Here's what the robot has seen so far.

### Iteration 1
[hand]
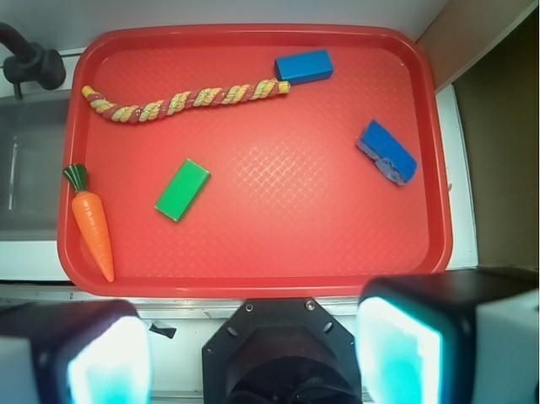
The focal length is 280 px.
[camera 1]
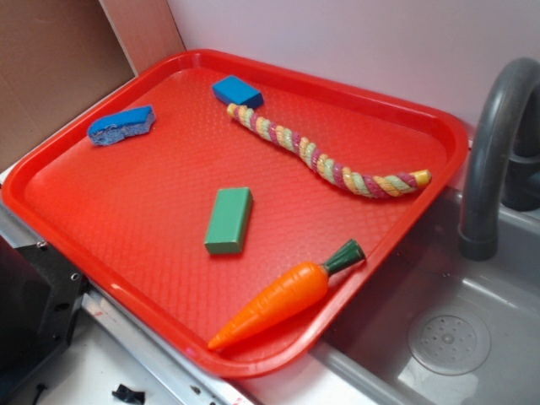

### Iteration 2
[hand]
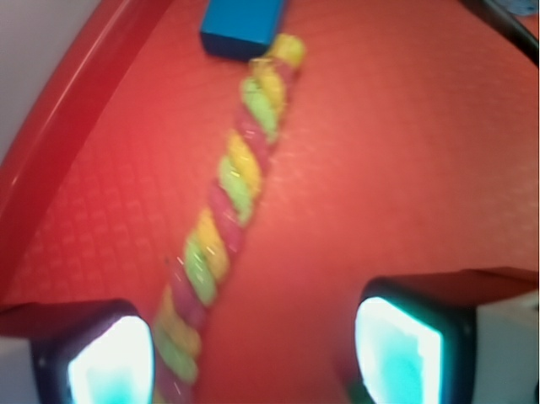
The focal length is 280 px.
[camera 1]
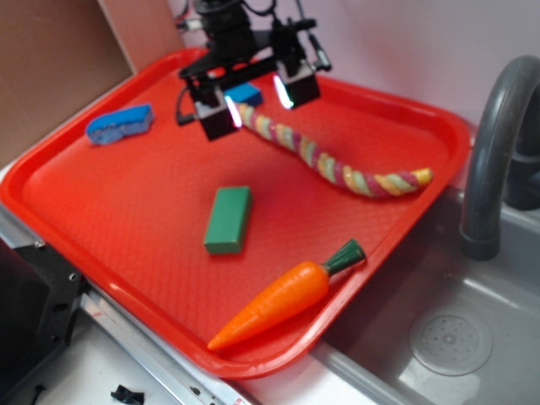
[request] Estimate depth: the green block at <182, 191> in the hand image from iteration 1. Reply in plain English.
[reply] The green block at <182, 191> in the hand image from iteration 1 sits about 28.5 centimeters away.
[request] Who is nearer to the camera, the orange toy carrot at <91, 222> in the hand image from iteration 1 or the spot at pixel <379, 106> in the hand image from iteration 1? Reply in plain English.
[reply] Going with the orange toy carrot at <91, 222> in the hand image from iteration 1.
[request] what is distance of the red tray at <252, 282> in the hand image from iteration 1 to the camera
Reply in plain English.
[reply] Depth: 28.1 centimeters.
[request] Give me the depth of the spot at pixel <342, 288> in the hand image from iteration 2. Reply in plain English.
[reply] It's about 11.0 centimeters away.
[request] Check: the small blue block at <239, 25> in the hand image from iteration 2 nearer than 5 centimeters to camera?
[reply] nope
